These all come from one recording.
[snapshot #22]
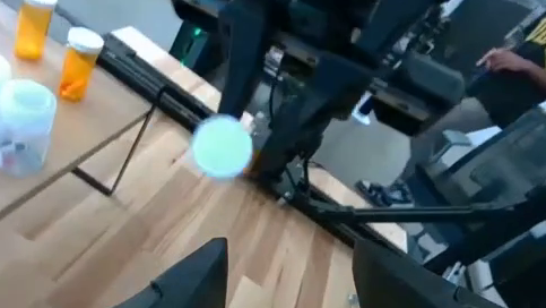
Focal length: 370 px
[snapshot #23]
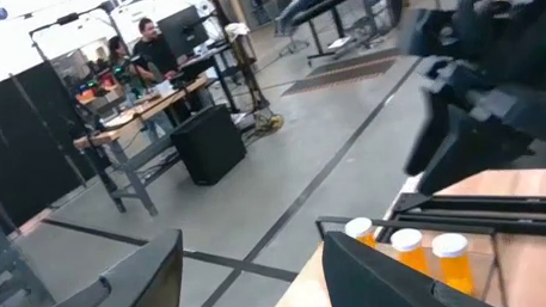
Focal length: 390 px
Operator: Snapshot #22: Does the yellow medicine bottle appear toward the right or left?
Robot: left
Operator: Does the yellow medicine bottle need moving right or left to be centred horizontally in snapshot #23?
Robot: left
